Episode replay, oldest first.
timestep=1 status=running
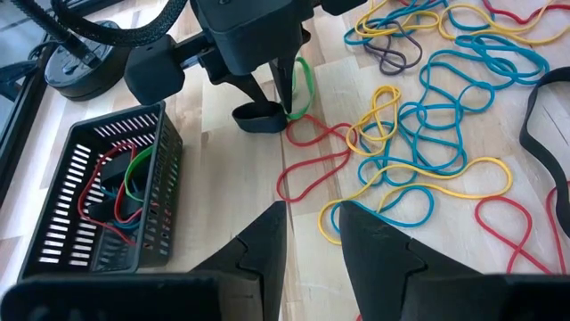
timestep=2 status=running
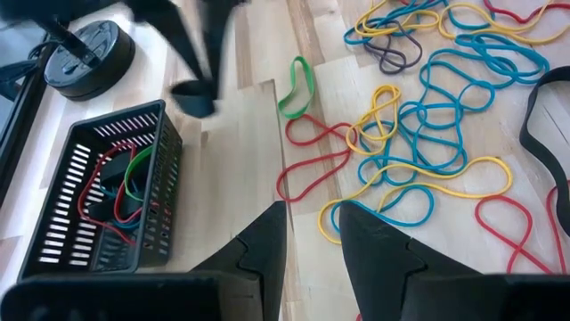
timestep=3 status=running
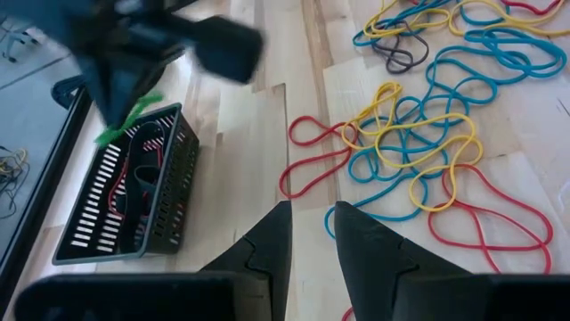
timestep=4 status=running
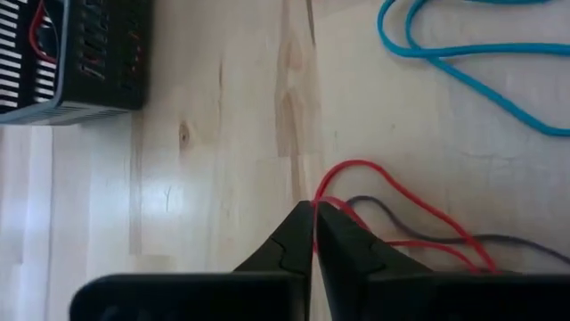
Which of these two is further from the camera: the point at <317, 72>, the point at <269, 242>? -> point at <317, 72>
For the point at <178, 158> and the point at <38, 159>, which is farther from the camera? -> point at <38, 159>
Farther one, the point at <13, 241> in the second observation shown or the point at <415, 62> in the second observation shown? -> point at <13, 241> in the second observation shown
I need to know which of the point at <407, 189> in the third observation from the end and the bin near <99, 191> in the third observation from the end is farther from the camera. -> bin near <99, 191> in the third observation from the end
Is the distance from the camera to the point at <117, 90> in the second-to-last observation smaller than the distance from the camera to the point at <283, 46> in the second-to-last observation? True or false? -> true
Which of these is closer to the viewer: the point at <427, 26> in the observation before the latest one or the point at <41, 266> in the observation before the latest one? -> point at <427, 26> in the observation before the latest one
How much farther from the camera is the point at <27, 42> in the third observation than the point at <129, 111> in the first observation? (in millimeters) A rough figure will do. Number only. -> 3380
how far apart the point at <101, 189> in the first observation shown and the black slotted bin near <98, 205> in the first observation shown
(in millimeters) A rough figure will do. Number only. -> 30
